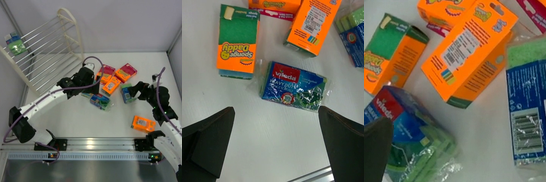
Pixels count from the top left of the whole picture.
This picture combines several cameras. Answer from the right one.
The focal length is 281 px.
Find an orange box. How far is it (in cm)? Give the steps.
Pixel: (468, 46)
Opposite edges: (439, 94), (509, 9)
Span in pixels = √((509 − 439)² + (94 − 9)²) = 110 px
Real span ≈ 13.1 cm
Distance = focal length × real span / span in pixels = 281 × 13.1 / 110 = 33.5 cm
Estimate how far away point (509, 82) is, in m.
0.280
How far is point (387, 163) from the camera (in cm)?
32.8
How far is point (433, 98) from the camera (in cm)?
40.7
